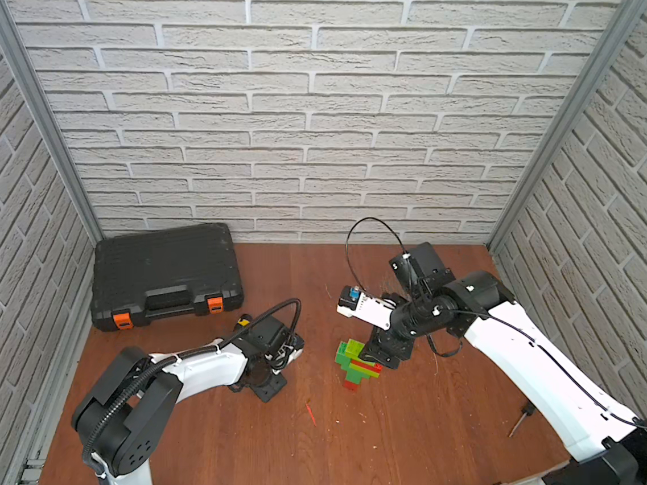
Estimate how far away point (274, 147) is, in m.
1.04
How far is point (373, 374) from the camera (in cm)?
85.1
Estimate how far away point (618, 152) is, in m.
0.82
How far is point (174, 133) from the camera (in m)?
1.01
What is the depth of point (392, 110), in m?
0.96
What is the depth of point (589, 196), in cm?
89.5
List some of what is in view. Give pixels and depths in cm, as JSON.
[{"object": "black plastic tool case", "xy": [144, 279], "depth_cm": 104.6}]
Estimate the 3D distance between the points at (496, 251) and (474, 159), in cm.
33.7
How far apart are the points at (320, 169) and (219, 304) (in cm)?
44.0
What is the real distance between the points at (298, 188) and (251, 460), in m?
0.70
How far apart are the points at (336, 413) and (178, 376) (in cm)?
49.5
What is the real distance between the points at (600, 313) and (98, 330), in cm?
112.5
